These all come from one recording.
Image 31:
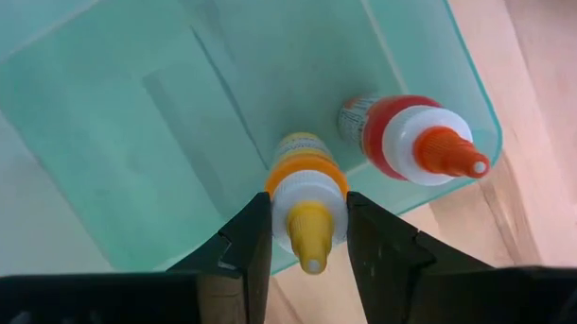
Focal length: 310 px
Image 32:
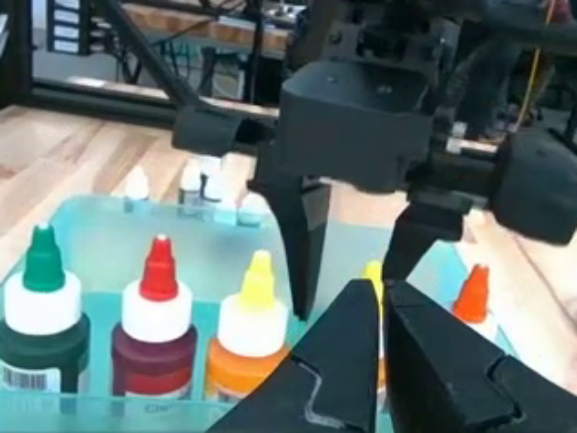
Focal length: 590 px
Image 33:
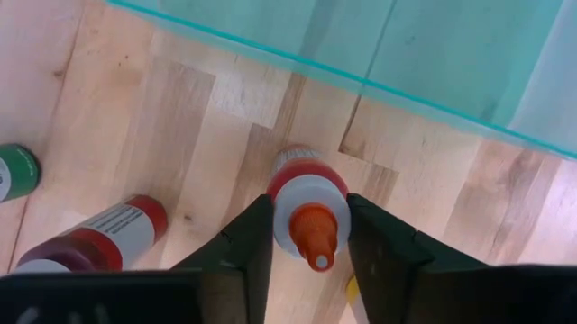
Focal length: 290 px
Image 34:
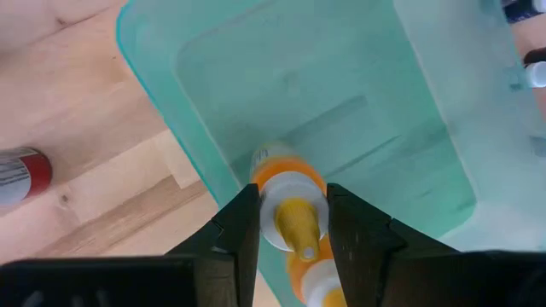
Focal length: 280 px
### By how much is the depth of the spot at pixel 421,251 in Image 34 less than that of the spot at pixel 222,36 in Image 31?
0.126 m

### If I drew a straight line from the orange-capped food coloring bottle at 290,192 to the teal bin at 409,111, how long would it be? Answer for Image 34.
roughly 0.166 m

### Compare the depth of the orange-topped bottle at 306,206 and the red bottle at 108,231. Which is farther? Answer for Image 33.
the red bottle

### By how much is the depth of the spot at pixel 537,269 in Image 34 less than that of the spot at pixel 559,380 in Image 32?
0.354 m

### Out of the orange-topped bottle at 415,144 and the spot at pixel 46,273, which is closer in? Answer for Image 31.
the orange-topped bottle at 415,144

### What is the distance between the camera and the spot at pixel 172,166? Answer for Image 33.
roughly 0.189 m

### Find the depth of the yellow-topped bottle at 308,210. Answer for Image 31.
roughly 0.096 m

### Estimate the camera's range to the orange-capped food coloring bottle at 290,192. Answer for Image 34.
roughly 0.097 m

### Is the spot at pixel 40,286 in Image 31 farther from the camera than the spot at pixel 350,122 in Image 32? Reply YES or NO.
NO

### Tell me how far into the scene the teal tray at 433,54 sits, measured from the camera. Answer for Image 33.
roughly 0.181 m

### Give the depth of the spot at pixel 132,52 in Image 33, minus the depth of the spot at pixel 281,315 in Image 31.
-0.051 m

